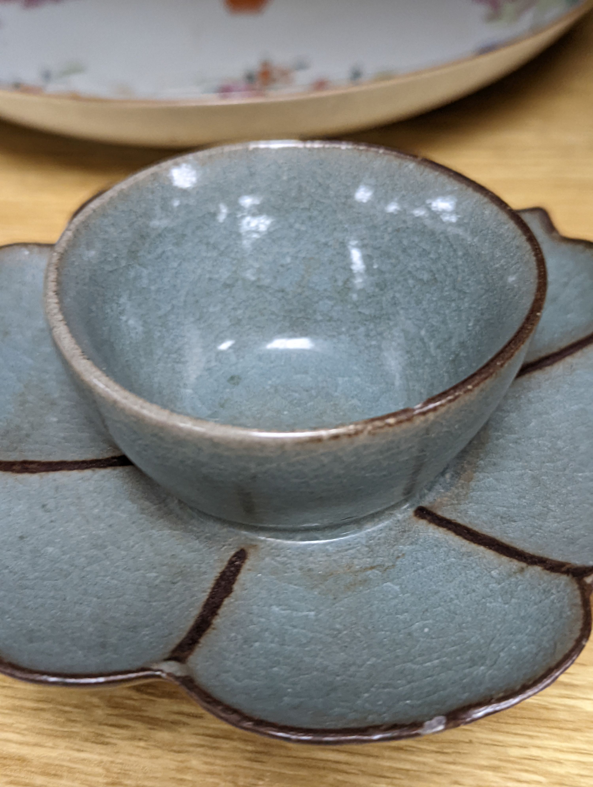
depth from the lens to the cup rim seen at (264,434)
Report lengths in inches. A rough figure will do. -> about 6 in
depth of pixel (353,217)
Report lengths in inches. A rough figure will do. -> about 9 in
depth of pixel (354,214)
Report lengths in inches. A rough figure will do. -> about 9 in
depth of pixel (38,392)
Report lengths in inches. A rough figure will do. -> about 8 in
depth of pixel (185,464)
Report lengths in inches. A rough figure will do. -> about 7 in
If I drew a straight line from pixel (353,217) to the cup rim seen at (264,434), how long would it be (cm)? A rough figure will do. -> about 8 cm
